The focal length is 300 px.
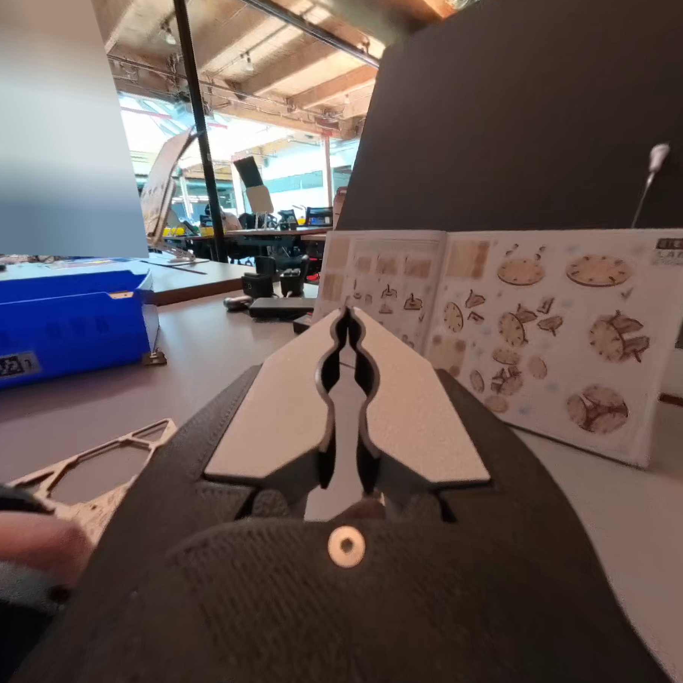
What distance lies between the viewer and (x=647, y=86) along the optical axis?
0.23 meters

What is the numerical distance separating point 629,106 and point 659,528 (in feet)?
1.01

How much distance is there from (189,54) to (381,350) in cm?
187.1

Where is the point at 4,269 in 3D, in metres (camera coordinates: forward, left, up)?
(1.200, 1.293, 0.277)

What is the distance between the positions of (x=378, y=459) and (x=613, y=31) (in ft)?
1.33

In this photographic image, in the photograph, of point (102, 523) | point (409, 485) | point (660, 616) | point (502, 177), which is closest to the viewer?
point (409, 485)

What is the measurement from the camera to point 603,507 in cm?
19.2

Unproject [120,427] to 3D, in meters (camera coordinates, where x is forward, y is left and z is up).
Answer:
(0.295, 0.208, -0.081)

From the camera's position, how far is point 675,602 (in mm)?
144

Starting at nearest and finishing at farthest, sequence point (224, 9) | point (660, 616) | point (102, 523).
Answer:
point (660, 616), point (102, 523), point (224, 9)

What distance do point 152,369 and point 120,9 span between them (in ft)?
17.66

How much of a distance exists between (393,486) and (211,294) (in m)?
0.83

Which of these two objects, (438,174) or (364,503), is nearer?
(364,503)

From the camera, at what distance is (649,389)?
212 mm

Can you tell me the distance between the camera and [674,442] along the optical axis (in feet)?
0.79

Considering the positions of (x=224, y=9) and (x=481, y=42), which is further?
(x=224, y=9)

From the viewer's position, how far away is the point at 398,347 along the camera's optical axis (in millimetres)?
104

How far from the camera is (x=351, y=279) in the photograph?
15.28 inches

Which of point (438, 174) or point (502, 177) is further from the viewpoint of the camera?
point (438, 174)

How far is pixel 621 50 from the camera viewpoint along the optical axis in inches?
9.50

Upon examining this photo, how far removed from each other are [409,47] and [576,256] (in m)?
0.37

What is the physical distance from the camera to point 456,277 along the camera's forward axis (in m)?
0.30

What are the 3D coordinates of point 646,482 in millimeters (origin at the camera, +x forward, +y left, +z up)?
(206, -211, -98)
